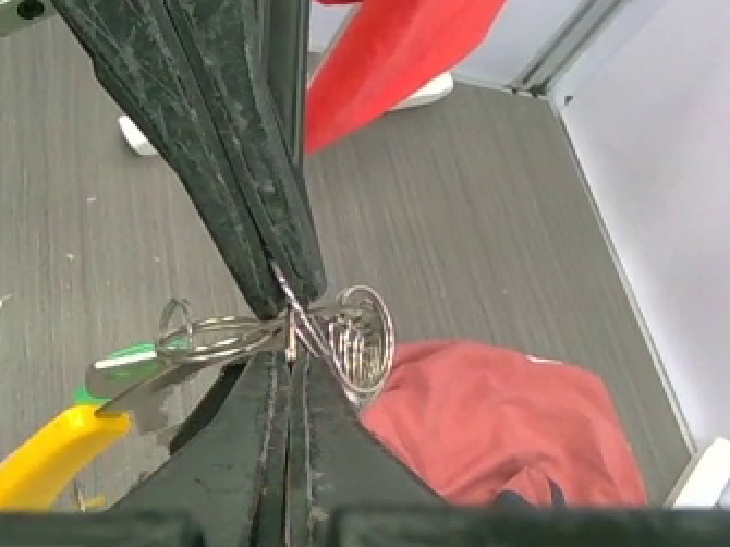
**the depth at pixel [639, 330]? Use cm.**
85.8 centimeters

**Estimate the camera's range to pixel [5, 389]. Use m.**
0.536 meters

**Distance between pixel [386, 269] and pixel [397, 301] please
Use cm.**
3.2 centimeters

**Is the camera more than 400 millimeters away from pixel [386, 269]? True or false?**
true

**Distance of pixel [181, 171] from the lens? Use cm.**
14.3 centimeters

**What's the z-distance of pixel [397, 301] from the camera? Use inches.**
28.9 inches

